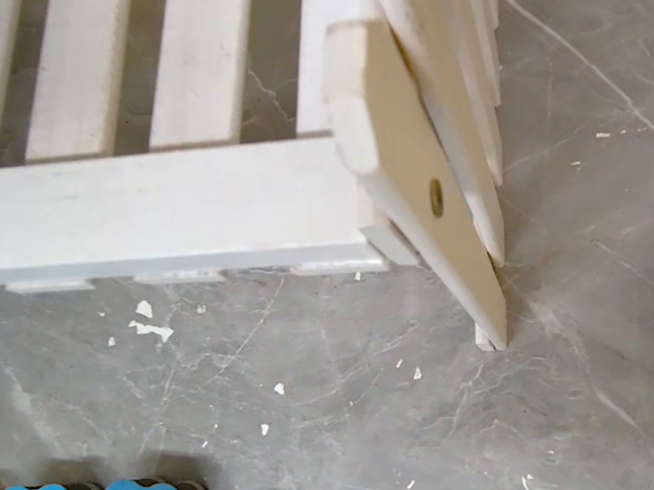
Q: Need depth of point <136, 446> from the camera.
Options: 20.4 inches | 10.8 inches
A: 10.8 inches
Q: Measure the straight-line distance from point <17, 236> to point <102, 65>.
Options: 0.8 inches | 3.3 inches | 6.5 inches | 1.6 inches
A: 1.6 inches
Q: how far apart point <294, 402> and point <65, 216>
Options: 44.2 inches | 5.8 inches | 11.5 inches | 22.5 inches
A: 5.8 inches
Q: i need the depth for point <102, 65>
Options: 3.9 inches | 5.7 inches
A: 5.7 inches
